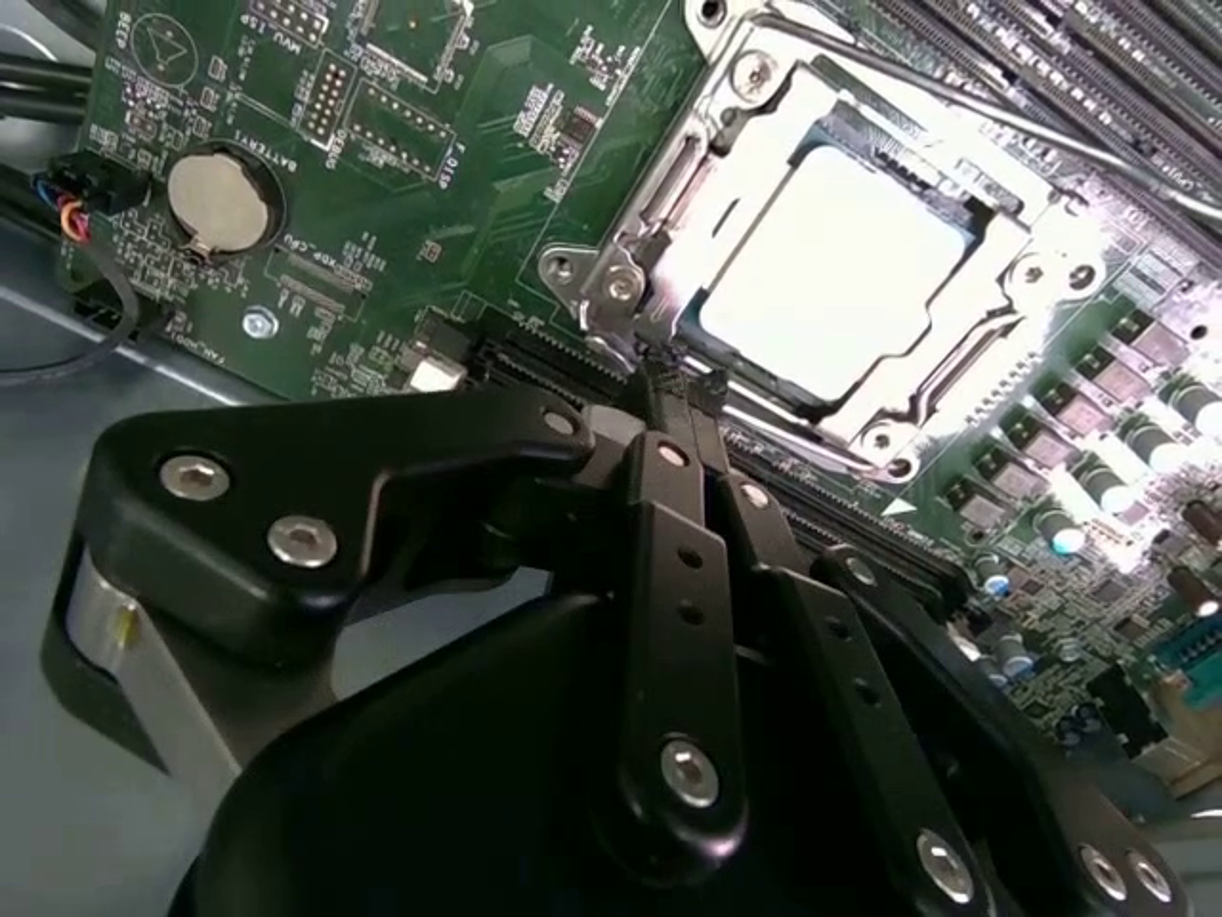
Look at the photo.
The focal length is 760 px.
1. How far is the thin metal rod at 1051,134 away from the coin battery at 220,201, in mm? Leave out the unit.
162
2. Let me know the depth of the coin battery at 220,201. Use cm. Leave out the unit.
15.0
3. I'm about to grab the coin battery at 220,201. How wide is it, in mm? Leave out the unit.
23
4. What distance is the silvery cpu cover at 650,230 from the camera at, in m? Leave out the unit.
0.150
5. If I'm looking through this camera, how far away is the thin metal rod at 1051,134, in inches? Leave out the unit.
5.6
